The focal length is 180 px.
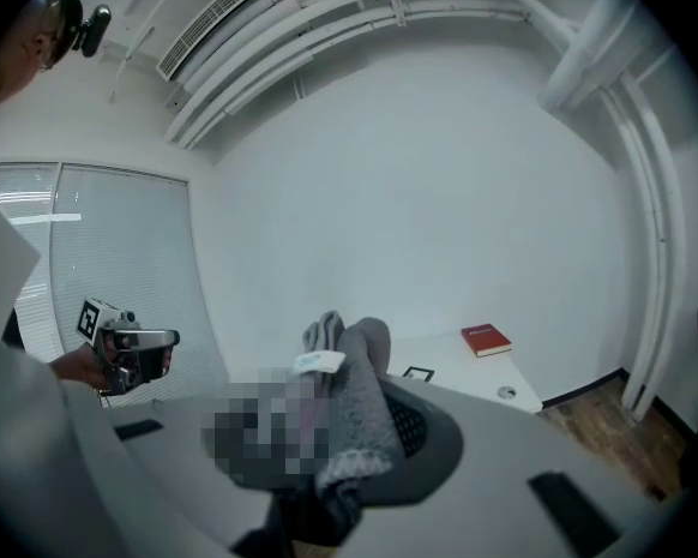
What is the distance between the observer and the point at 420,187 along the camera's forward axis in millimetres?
892

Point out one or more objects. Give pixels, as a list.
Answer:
- grey cloth [363, 393]

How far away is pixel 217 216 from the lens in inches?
53.48

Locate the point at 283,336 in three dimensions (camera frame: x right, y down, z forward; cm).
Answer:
(-50.0, 44.4, 130.2)

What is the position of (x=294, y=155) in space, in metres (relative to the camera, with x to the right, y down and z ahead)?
(-0.369, -0.862, 1.085)

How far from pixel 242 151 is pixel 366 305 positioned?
5.326ft

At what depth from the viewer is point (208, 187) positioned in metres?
1.299

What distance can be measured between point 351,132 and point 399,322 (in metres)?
1.193

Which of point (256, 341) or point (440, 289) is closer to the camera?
point (440, 289)

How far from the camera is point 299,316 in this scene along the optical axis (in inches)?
48.65

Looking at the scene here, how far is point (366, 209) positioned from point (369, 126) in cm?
53.3

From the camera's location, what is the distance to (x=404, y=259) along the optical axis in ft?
3.192

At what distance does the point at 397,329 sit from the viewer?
3.402 ft

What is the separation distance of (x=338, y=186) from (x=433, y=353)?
1.055 meters

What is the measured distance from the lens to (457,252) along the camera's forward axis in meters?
0.878

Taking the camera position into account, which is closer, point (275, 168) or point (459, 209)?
point (459, 209)

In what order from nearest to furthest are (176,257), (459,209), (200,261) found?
(459,209) → (176,257) → (200,261)

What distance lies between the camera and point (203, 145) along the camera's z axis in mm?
1202
